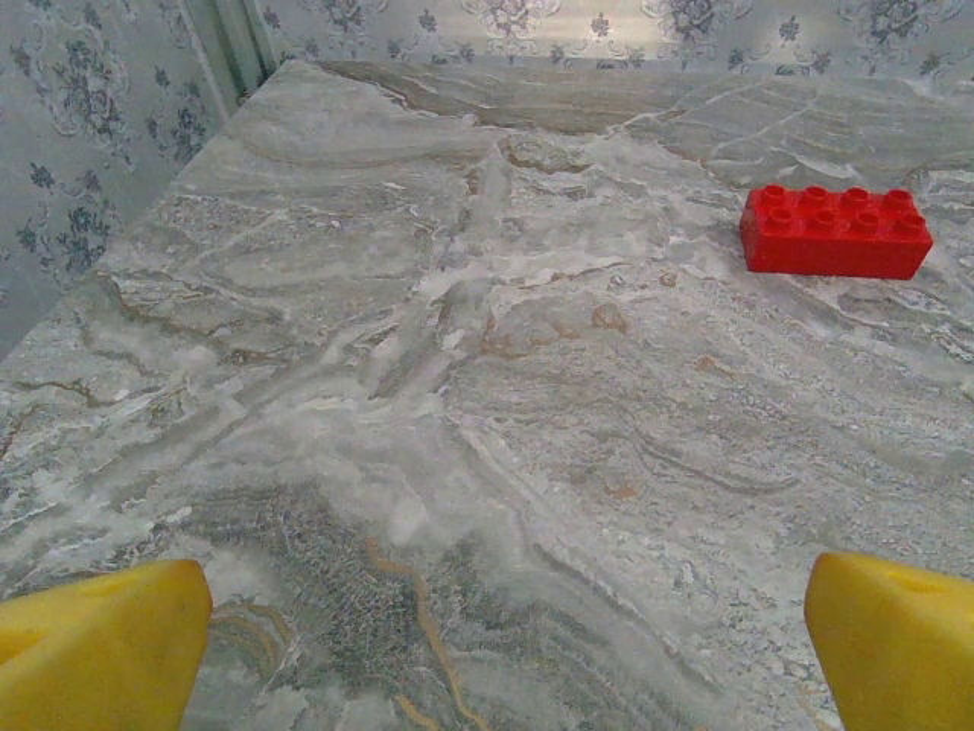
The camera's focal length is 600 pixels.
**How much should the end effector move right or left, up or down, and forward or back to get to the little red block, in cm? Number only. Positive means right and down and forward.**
13.1, -1.9, 16.5

